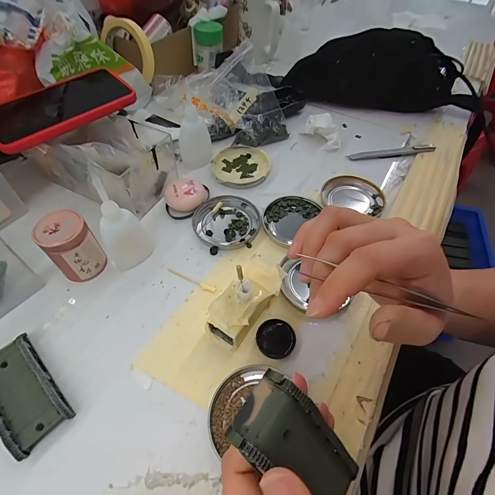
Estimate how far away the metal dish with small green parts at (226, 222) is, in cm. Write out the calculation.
Opposite edges: (191, 222), (261, 222)
Real size ≈ 8.4 cm
Size in pixels = 261 − 191 = 70 px
Focal length ≈ 310 px
Depth = focal length × real size ÷ size in pixels = 310 × 8.4 ÷ 70 = 37.2 cm
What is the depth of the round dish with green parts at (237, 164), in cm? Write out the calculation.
Opposite edges: (211, 167), (270, 167)
Real size ≈ 8.4 cm
Size in pixels = 270 − 211 = 59 px
Depth = focal length × real size ÷ size in pixels = 310 × 8.4 ÷ 59 = 44.1 cm
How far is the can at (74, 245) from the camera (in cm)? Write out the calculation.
Opposite edges: (45, 215), (99, 274)
Real size ≈ 8.1 cm
Size in pixels = √((99 − 45)² + (274 − 215)²) = 80 px
Depth = focal length × real size ÷ size in pixels = 310 × 8.1 ÷ 80 = 31.4 cm
